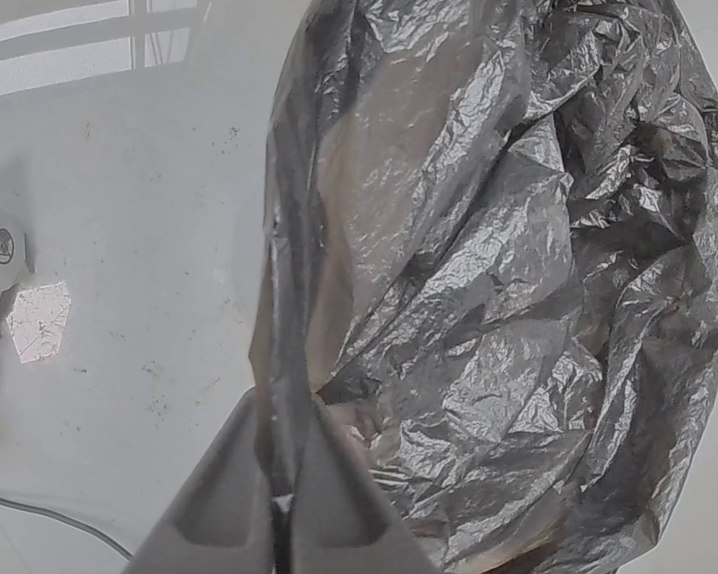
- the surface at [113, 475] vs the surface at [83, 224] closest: The surface at [83, 224].
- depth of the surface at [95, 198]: 25 centimeters.
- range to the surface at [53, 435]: 26 centimeters.
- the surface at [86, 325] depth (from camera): 26 centimeters.
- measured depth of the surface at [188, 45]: 27 centimeters.
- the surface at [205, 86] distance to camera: 28 centimeters.
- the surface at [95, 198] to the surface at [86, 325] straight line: 10 centimeters.
